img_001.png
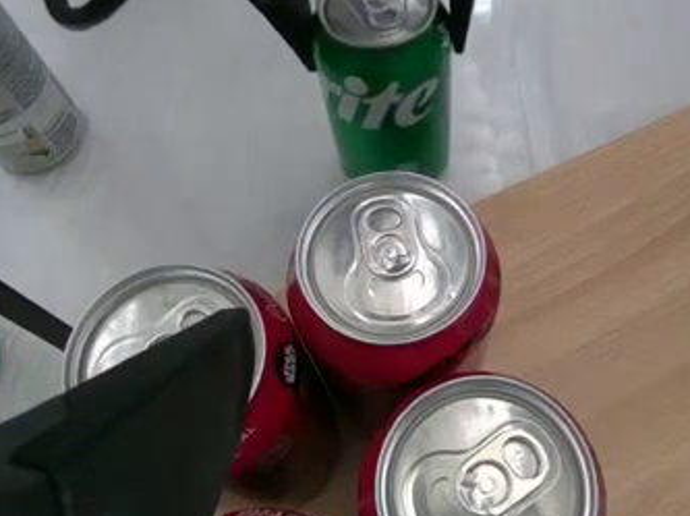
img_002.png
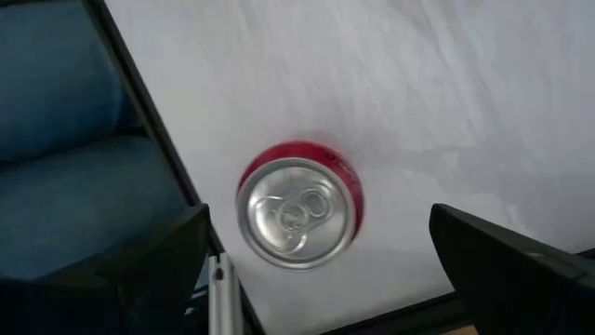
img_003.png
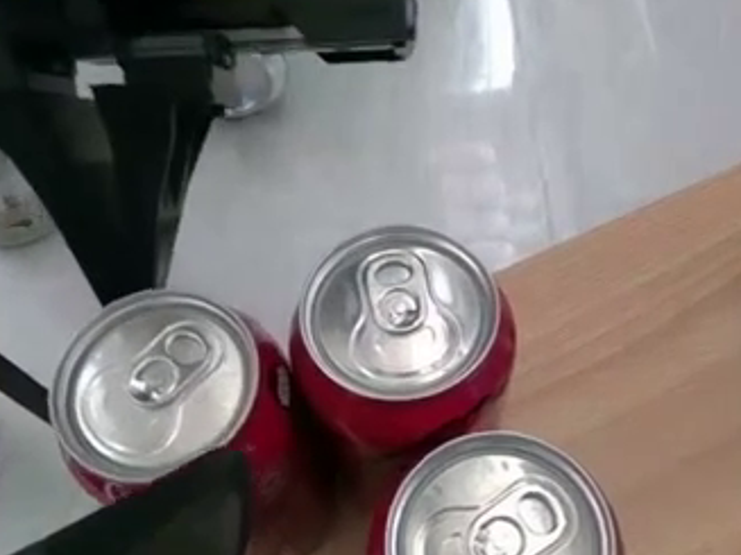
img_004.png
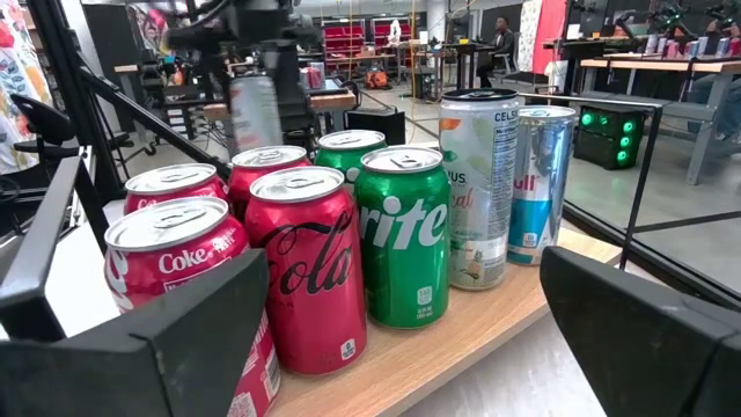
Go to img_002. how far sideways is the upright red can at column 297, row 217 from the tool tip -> left 10 millimeters
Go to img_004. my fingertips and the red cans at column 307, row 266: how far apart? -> 111 millimeters
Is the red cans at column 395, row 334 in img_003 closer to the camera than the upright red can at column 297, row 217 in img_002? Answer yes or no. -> no
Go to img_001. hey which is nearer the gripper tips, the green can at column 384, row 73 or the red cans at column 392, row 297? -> the red cans
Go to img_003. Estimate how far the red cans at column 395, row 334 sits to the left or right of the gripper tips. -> left 23 millimeters
